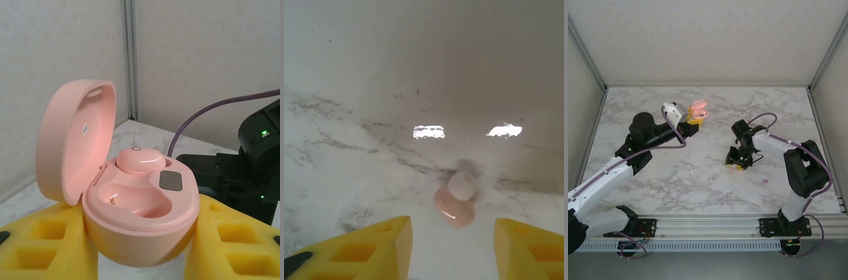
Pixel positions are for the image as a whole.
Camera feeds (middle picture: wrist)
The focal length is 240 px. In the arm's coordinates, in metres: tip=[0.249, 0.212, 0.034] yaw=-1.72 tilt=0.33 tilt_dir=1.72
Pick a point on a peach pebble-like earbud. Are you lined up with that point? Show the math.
Peach pebble-like earbud: at (455, 204)
Going straight down, the gripper lands at: (462, 206)
Gap right in the image ~ -0.003 m
Gap up in the image ~ 0.001 m
Image right, in the arm's axes = (cos(yaw), sin(yaw)) = (cos(-1.72), sin(-1.72)) = (-0.149, -0.989)
Image up, in the arm's axes = (-sin(yaw), cos(yaw)) = (0.989, -0.149)
Move = gap right * image right + gap up * image up = -0.003 * (-0.149, -0.989) + 0.001 * (0.989, -0.149) = (0.001, 0.003) m
New position = tip + move = (0.249, 0.212) + (0.001, 0.003) = (0.250, 0.215) m
Distance to move = sqrt(0.001**2 + 0.003**2) = 0.003 m
Lined up (within 0.02 m)? 0.003 < 0.02, so yes
